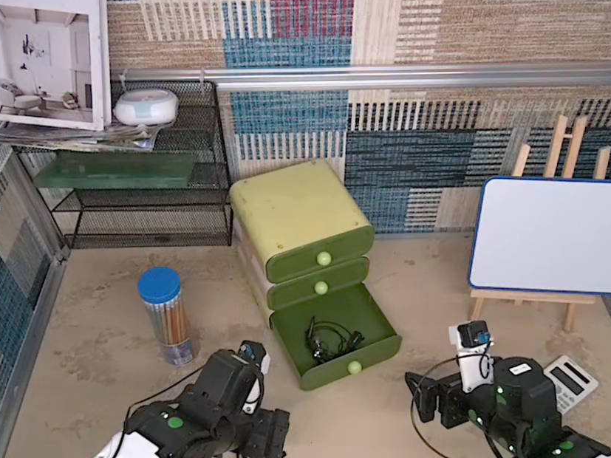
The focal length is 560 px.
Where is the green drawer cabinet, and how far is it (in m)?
(306, 243), 0.919 m
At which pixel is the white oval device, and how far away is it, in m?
(142, 106), 0.888 m
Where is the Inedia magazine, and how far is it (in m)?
(38, 76), 0.823 m
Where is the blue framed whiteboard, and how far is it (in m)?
(530, 233), 0.980 m
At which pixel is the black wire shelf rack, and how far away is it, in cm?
(173, 193), 117.5 cm
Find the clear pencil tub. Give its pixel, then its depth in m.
(159, 287), 0.889 m
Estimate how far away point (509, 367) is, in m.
0.673
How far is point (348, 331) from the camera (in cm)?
106.5
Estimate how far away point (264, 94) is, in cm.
101.1
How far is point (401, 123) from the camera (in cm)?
106.5
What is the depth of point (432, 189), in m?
1.186
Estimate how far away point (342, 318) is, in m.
1.059
